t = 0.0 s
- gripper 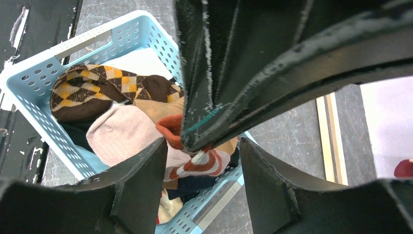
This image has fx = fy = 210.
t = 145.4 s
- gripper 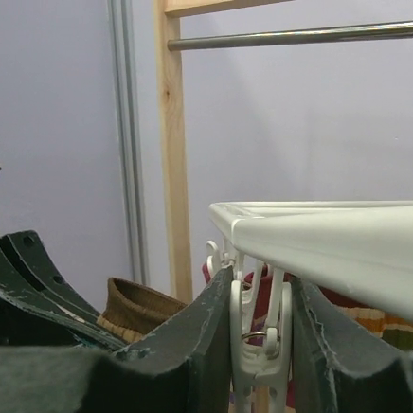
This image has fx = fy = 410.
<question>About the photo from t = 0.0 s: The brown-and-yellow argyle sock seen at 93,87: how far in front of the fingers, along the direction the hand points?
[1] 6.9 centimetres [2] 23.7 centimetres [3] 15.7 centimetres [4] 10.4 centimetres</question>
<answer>3</answer>
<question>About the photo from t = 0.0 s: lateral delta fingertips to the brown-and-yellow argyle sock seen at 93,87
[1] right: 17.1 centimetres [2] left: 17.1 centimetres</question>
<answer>2</answer>
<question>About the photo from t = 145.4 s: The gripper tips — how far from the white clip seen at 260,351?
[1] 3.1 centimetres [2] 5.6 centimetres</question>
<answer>1</answer>
